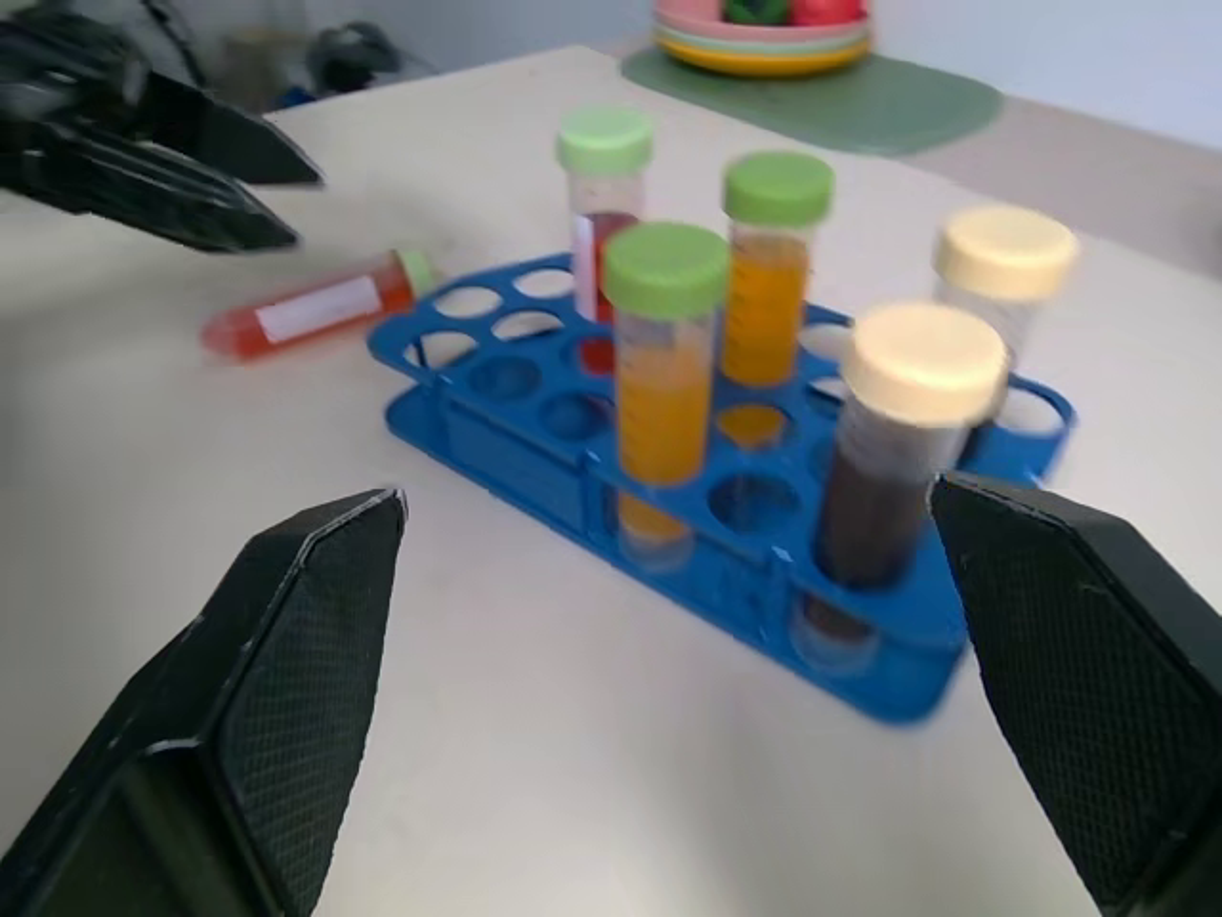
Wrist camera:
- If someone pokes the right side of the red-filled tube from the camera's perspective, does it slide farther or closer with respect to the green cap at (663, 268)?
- farther
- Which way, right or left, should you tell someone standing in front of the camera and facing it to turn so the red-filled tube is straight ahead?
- right
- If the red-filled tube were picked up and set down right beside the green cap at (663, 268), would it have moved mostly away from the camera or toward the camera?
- toward the camera
